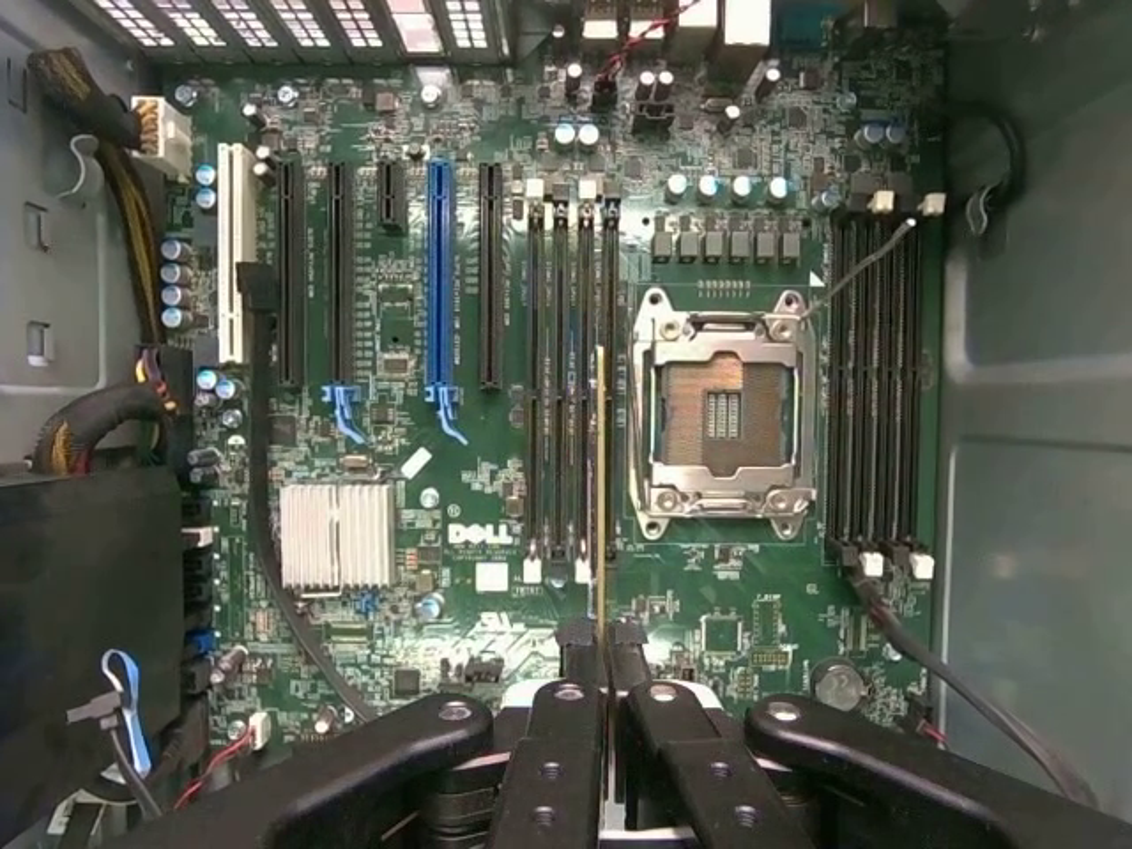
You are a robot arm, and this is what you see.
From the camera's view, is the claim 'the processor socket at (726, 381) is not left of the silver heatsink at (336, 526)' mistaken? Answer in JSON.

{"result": "no"}

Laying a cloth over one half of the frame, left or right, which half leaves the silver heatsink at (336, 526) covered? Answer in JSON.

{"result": "left"}

